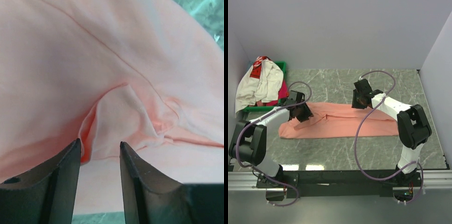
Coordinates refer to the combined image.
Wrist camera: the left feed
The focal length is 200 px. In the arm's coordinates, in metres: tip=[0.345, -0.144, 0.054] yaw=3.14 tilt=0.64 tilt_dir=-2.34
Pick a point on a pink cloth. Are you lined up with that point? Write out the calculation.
Pink cloth: pixel (118, 115)
Spot straight below the gripper: (84, 127)
Gap right in the image ~ 0.032 m
Gap up in the image ~ 0.006 m
Image right, in the arm's axes = (cos(yaw), sin(yaw)) = (cos(3.14), sin(3.14)) = (-1.000, 0.002)
Image up, in the arm's axes = (-sin(yaw), cos(yaw)) = (-0.002, -1.000)
Move = gap right * image right + gap up * image up = 0.032 * (-1.000, 0.002) + 0.006 * (-0.002, -1.000) = (-0.032, -0.006) m
Target = tip + move = (0.345, -0.144) + (-0.032, -0.006) = (0.313, -0.150) m
Length of the move = sqrt((-0.032)**2 + (-0.006)**2) = 0.033 m
Lined up (within 0.02 m)? 0.033 >= 0.02, so no
